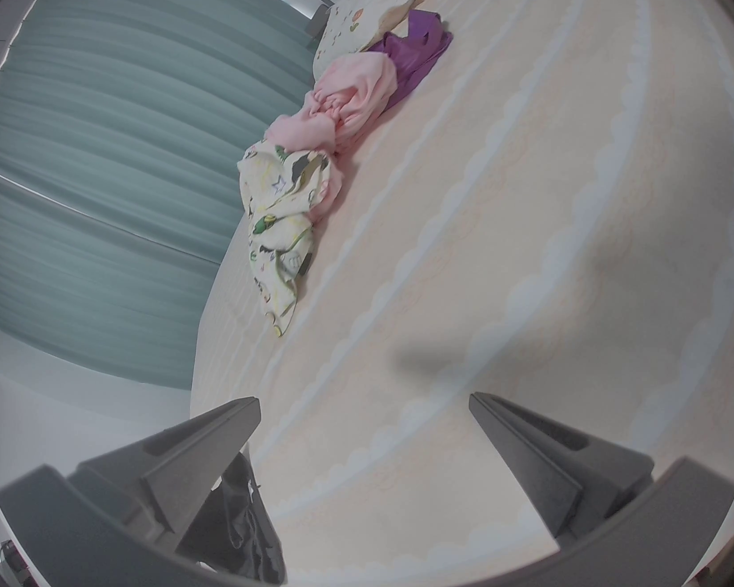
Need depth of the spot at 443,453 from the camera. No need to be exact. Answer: It's about 10 cm away.
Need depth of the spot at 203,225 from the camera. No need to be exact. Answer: It's about 129 cm away.
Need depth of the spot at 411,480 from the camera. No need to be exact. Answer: It's about 11 cm away.
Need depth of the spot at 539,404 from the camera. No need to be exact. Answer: It's about 8 cm away.
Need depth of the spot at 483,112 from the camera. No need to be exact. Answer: It's about 14 cm away.
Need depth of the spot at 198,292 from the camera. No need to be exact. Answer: It's about 152 cm away.
